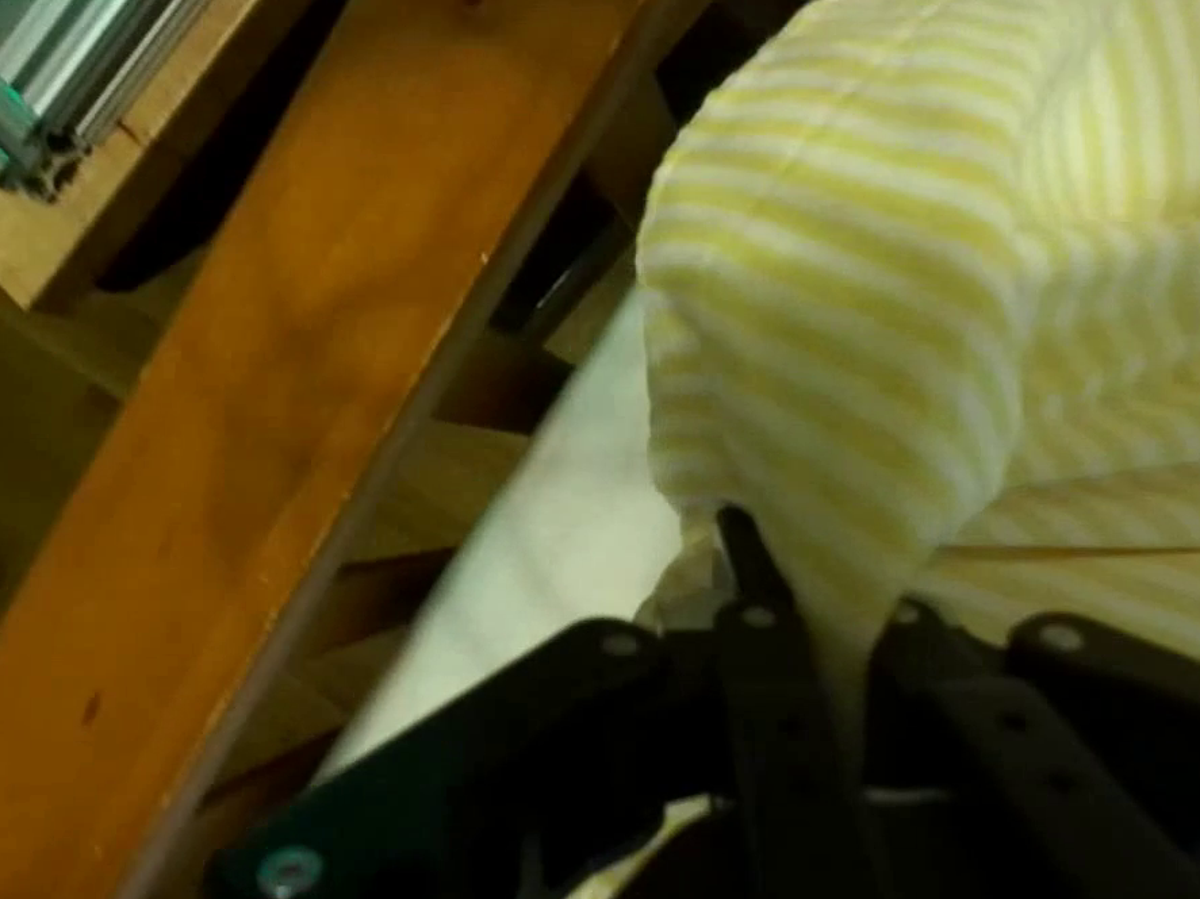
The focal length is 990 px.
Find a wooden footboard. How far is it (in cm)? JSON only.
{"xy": [269, 435], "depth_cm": 23.8}
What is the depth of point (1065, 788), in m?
0.088
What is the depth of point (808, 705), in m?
0.101
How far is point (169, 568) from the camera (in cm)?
24.3
